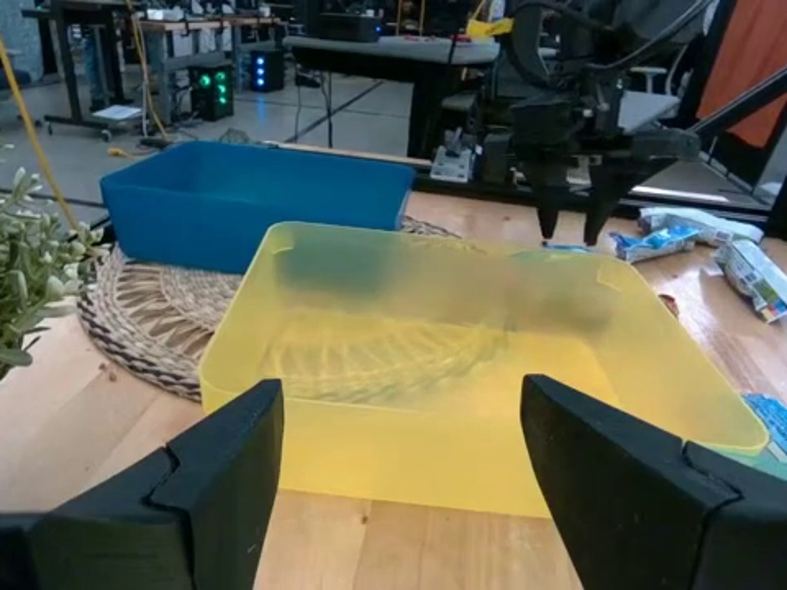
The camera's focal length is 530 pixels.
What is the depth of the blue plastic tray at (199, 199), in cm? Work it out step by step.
Real size ≈ 24.9 cm
Opposite edges: (102, 193), (399, 226)
Size in the image = √((399 − 102)² + (226 − 193)²) = 299 px
Distance = focal length × real size ÷ size in the image = 530 × 24.9 ÷ 299 = 44.1 cm
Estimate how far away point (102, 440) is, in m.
0.294
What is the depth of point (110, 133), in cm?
429.7
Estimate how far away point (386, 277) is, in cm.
40.4
